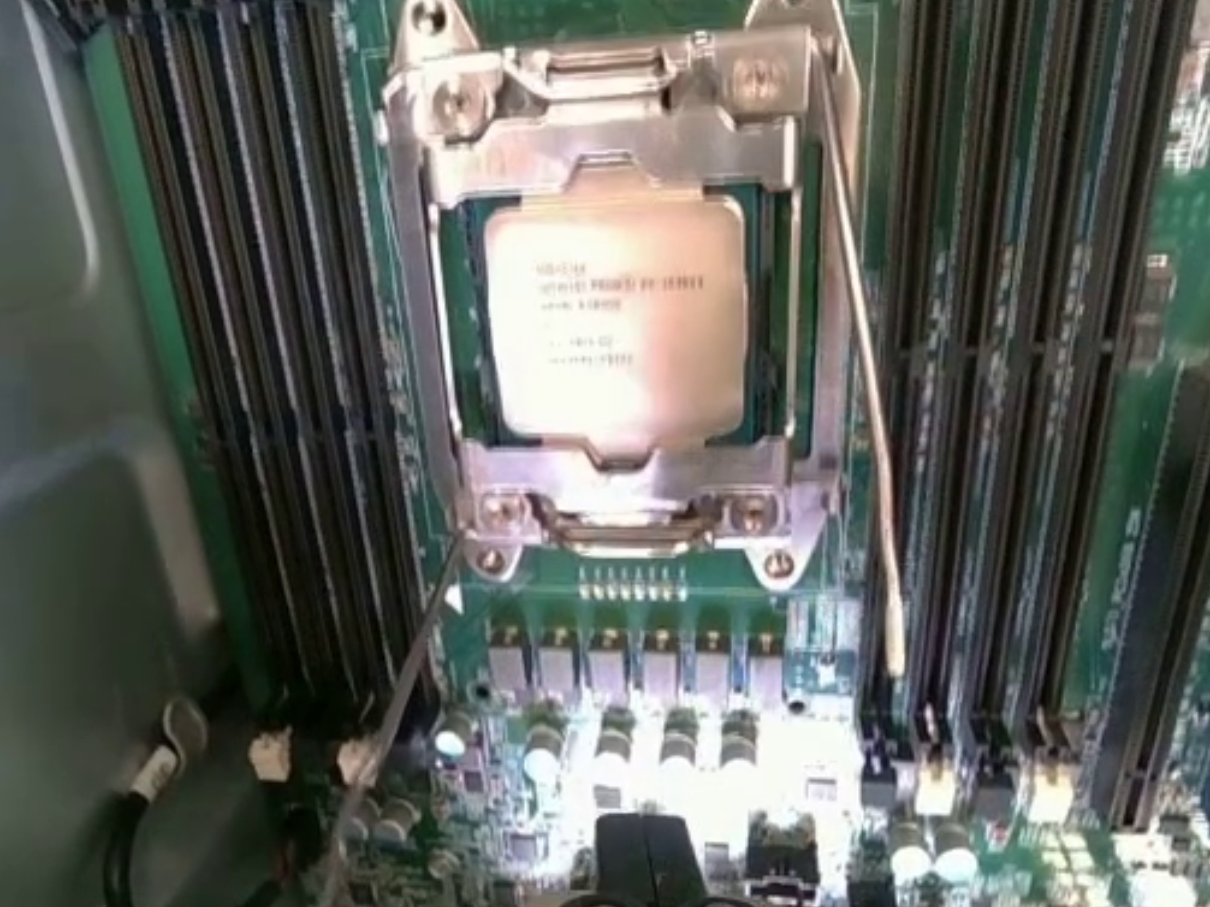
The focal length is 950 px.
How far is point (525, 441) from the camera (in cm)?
17.3
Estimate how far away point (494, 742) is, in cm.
21.4
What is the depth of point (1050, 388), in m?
0.156
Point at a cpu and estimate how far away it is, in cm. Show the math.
Pixel: (619, 318)
Endpoints: (612, 187), (623, 458)
Apparent size = sqrt((623 - 612)^2 + (458 - 187)^2) = 271 px
Real size: about 4.5 cm
Distance = focal length * real size / apparent size = 950 * 4.5 / 271 = 15.8 cm
